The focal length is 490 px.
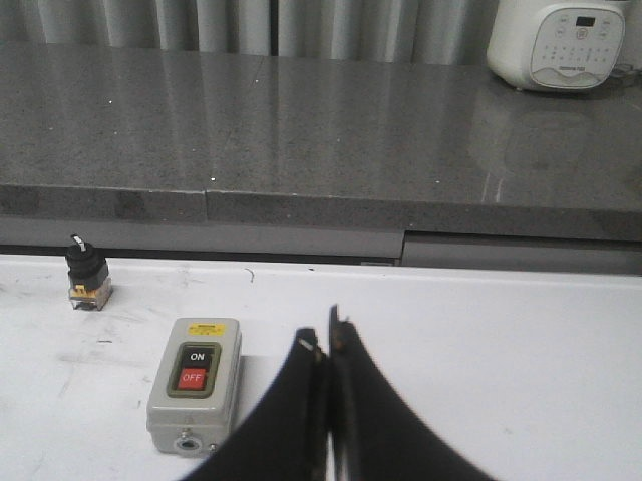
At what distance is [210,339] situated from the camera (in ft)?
1.322

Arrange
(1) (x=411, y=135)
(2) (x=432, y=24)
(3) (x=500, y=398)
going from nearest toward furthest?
(3) (x=500, y=398) → (1) (x=411, y=135) → (2) (x=432, y=24)

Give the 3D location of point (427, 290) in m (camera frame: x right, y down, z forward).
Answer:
(0.123, 0.068, 0.552)

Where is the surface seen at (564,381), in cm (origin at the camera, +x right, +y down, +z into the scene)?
(22.3, 13.8, 45.2)

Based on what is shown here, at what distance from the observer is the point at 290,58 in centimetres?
104.5

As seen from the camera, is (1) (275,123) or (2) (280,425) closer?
(2) (280,425)

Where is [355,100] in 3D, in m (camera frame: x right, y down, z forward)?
(0.062, -0.212, 0.817)

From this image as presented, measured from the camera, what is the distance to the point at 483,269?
0.596 meters

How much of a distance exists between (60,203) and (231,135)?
228 millimetres

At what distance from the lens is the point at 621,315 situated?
1.752 ft

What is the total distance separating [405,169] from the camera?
0.597 metres

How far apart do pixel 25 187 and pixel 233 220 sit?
215 mm

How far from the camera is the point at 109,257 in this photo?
58.8 centimetres

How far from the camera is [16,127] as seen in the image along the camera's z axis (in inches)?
25.41

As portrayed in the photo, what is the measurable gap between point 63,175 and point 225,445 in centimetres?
54.5

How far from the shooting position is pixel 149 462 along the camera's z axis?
0.365 m

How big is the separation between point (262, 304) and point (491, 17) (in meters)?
0.852

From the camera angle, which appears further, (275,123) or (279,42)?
(279,42)

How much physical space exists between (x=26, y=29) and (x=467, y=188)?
100.8 cm

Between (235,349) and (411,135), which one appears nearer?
(235,349)

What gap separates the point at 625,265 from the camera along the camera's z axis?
59.2 cm

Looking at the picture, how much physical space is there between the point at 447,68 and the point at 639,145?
17.32 inches

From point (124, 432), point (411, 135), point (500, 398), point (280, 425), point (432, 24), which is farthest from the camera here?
point (432, 24)
